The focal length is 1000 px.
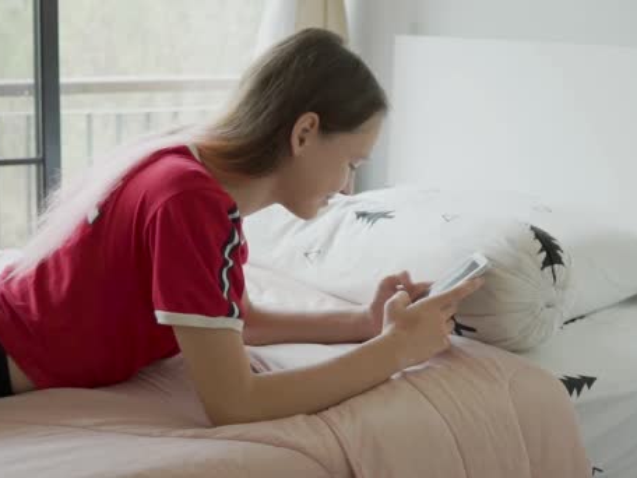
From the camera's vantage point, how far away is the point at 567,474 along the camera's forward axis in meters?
1.43

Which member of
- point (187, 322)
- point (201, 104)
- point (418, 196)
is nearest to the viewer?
point (187, 322)

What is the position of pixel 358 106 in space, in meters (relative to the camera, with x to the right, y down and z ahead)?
(0.06, -0.19, 1.44)

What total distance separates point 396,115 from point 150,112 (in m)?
1.20

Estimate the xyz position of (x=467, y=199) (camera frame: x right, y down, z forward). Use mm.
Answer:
(294, -79, 1981)

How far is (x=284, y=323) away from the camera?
167 centimetres

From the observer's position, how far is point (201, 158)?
1.43m

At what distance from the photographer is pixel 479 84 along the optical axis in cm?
244

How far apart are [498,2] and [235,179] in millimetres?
1244

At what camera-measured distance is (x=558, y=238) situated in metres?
1.87

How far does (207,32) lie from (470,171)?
1.28 metres

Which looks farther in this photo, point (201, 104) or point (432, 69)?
point (201, 104)

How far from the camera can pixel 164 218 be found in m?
1.27

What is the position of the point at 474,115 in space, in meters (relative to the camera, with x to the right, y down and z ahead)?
(0.38, -0.30, 2.46)

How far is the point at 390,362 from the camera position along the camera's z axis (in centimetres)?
139

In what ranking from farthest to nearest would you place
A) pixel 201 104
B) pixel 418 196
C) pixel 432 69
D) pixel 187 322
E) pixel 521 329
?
pixel 201 104 > pixel 432 69 > pixel 418 196 > pixel 521 329 > pixel 187 322

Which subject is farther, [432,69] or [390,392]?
[432,69]

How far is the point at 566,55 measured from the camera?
220 cm

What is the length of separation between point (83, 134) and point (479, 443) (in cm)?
253

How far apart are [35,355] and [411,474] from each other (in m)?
0.54

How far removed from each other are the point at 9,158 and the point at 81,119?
55 cm

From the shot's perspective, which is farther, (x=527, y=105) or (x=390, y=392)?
(x=527, y=105)

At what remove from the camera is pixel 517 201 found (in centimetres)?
201
